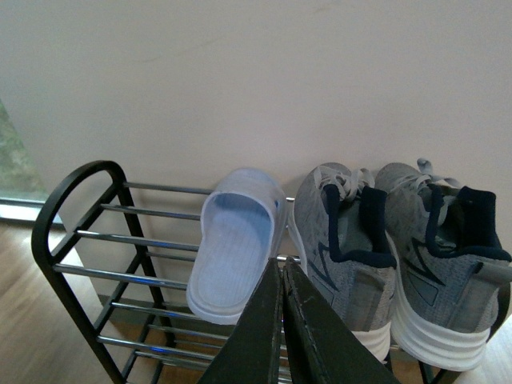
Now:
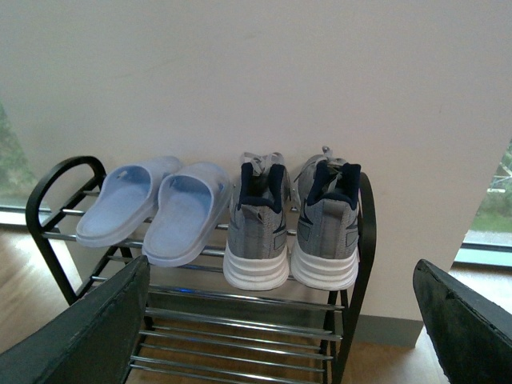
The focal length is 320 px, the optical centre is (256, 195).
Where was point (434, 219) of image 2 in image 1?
hidden
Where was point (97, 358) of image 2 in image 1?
on the gripper
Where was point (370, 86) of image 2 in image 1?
[398, 72]
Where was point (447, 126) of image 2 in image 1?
[489, 121]
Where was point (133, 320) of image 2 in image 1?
on the gripper
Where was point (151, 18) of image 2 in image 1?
out of view
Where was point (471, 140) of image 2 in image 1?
out of view
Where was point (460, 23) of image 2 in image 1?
out of view
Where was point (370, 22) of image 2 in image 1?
out of view
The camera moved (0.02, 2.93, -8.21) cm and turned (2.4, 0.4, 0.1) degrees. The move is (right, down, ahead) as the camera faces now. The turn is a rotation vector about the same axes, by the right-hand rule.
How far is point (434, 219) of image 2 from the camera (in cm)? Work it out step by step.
Match in image 1: hidden, so can't triangulate
Estimated depth ≈ 59.2 cm
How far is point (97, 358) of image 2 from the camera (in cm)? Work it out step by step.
Match in image 1: it moves with the camera, so can't triangulate
Estimated depth ≈ 7.2 cm
